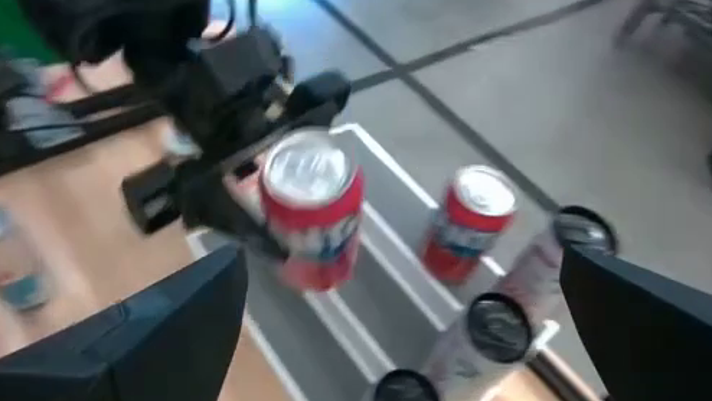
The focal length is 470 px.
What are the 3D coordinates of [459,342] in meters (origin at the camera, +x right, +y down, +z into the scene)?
(0.075, 0.102, 0.339)

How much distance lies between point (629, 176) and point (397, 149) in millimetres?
1057

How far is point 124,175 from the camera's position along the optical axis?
0.647m

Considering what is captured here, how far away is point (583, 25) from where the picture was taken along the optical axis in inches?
109.18

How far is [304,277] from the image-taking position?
32.6 cm

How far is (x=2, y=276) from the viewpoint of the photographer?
462 mm

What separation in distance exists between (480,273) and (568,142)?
6.095 ft

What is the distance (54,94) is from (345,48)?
173.2 cm

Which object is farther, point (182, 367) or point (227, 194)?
point (227, 194)

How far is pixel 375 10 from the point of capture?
99.32 inches

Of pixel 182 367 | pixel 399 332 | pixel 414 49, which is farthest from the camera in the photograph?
pixel 414 49

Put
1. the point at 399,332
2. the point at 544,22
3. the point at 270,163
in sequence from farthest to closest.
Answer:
the point at 544,22, the point at 399,332, the point at 270,163

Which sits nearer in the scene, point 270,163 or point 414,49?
point 270,163

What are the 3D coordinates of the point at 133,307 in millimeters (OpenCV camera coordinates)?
(-35, 17, 75)

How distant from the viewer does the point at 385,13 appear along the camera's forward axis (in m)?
2.517

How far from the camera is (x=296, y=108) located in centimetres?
36.1

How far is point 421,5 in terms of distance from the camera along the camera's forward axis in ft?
8.654

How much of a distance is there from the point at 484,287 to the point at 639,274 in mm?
417

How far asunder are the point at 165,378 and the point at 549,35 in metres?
2.989

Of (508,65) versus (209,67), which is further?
(508,65)

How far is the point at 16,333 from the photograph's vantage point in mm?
508

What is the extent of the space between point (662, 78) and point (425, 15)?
1.370 metres

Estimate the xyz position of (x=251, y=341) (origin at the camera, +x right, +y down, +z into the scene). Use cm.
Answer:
(-11.7, 15.8, 53.8)
